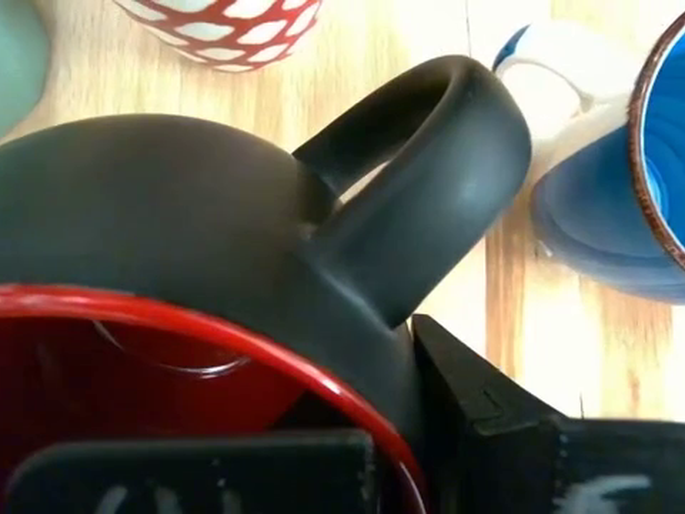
Between pixel (127,340) and pixel (306,411), how far is it?
[a] 43 mm
[b] 88 mm
[b]
What's the spatial distance between pixel (251,233) and pixel (582,123)?
[a] 122 mm
[b] 64 mm
[c] 33 mm
[a]
How far apart, point to point, are pixel (261,209) and pixel (127,424)?
[a] 191 mm
[b] 95 mm
[b]
Depth-wise, pixel (127,424) or pixel (140,154): which comes first?
[a] pixel (127,424)
[b] pixel (140,154)
[b]
How far is pixel (127,340) from where the picture was taken?
[a] 132 mm
[b] 284 mm
[a]
Report the depth value at pixel (306,411).
[a] 40 mm
[b] 64 mm
[c] 102 mm
[b]
Check which of pixel (261,209) and pixel (582,123) is farther from the camera.
[a] pixel (582,123)
[b] pixel (261,209)
[a]
